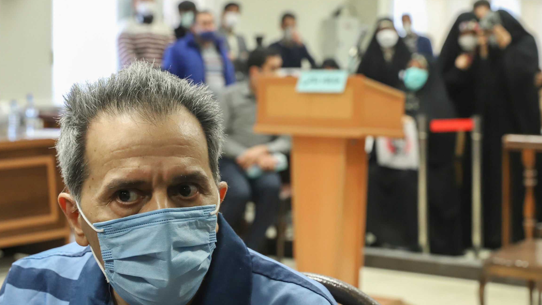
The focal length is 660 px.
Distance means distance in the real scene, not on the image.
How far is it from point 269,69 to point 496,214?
2.24 m

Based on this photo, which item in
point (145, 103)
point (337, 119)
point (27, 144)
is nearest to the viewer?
point (145, 103)

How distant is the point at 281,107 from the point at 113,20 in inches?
240

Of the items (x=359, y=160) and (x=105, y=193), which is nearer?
(x=105, y=193)

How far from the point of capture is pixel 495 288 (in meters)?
4.48

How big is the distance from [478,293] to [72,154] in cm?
318

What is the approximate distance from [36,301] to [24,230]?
3.37m

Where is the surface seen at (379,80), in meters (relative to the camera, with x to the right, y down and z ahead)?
(0.87, -0.58, 5.27)

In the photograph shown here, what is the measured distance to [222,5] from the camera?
953cm

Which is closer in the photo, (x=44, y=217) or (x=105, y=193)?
(x=105, y=193)

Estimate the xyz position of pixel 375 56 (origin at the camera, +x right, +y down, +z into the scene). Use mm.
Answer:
(840, -771, 5290)

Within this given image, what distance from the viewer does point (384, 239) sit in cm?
544

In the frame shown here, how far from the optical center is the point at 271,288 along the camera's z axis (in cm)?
110

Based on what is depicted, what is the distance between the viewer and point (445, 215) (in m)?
5.23

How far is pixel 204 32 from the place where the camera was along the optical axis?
5.41m

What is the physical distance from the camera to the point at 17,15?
24.3 ft

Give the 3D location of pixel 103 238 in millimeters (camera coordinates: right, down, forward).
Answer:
(-287, 146, 1128)

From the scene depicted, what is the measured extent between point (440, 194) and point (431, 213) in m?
0.18

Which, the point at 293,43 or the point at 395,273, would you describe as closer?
the point at 395,273

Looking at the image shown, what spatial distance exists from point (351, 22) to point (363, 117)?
8945 millimetres

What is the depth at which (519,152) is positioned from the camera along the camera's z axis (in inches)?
207

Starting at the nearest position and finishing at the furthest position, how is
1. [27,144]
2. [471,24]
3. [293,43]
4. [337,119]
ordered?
[337,119] < [27,144] < [471,24] < [293,43]

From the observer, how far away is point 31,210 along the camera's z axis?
450cm
